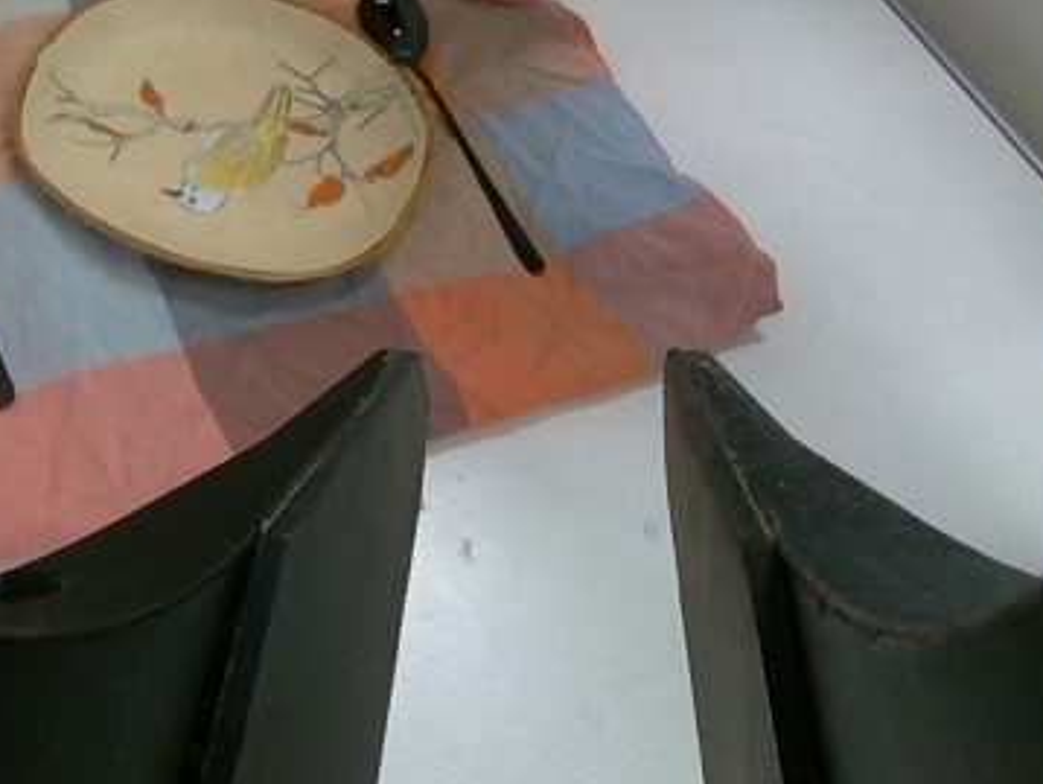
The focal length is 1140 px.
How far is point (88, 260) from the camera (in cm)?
49.4
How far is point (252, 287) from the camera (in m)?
0.518
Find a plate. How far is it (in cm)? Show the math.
Position in the image: (228, 129)
Opposite edges: (35, 59), (414, 201)
Size in the image = √((414 - 35)² + (201 - 59)²) = 405 px
Actual size ≈ 19.2 cm
Depth = focal length × actual size / size in the image = 1140 × 19.2 / 405 = 54.0 cm
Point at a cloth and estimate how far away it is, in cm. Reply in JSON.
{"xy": [155, 368], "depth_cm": 47.7}
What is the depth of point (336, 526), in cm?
9.8
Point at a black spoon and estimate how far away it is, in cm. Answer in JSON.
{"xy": [394, 24], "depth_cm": 65.1}
